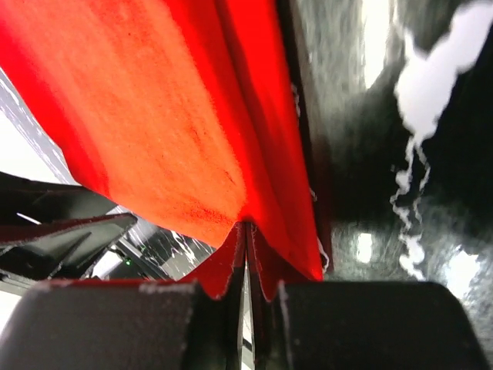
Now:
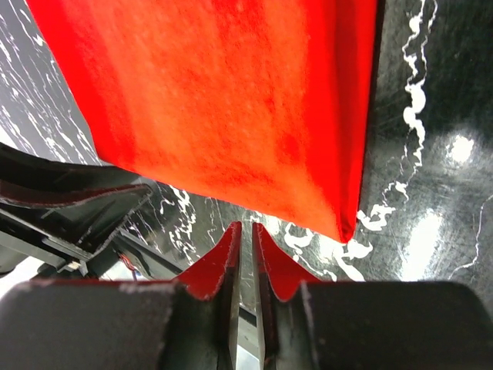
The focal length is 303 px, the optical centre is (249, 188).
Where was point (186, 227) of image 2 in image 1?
hidden
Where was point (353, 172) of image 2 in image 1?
hidden
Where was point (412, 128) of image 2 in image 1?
[411, 274]
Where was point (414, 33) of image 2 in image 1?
[403, 188]
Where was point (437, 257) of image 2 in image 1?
out of view
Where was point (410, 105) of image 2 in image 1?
[406, 253]
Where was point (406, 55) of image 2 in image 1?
[396, 207]
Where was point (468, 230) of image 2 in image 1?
out of view
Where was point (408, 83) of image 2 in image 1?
[402, 233]
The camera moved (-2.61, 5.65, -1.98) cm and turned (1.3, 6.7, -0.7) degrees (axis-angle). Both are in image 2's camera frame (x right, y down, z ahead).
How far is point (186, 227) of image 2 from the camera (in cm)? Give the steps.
Match in image 1: hidden, so can't triangulate
Depth ~ 33.7 cm
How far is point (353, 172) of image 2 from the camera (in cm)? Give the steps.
Match in image 1: hidden, so can't triangulate
Depth ~ 15.1 cm
